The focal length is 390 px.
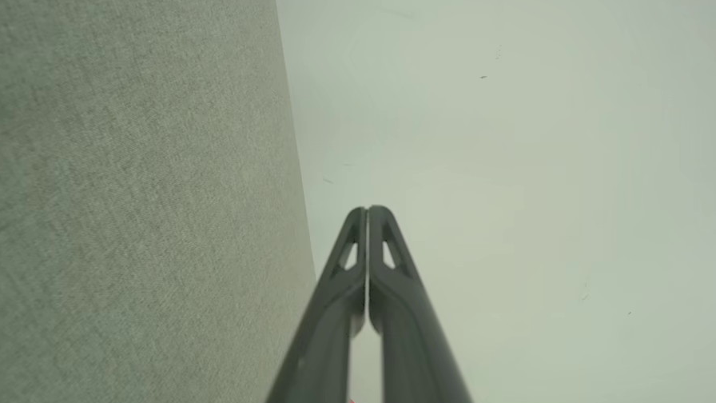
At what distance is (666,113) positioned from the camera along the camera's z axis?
0.385 meters

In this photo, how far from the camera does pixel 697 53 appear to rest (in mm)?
373

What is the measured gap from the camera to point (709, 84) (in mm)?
381

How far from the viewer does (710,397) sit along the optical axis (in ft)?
1.672

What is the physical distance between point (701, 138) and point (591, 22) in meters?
0.174

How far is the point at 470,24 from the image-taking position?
0.391m

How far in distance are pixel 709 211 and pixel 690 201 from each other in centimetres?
2.8

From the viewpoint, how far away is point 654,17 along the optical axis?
0.363 meters

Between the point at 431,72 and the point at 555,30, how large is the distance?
12.4cm

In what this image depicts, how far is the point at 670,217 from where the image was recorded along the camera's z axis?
0.418 metres

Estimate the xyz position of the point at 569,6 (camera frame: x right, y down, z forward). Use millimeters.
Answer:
(203, -187, 367)

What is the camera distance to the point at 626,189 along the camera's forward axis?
0.413 m

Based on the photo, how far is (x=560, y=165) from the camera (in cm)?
41.0

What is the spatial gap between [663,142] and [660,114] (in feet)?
0.098

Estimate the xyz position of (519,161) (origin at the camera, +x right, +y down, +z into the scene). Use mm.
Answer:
(175, -44, 417)

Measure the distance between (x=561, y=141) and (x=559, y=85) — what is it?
5.8 centimetres

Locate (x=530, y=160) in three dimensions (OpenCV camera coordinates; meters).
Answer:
(0.186, -0.045, 0.416)

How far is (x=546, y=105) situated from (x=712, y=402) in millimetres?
506
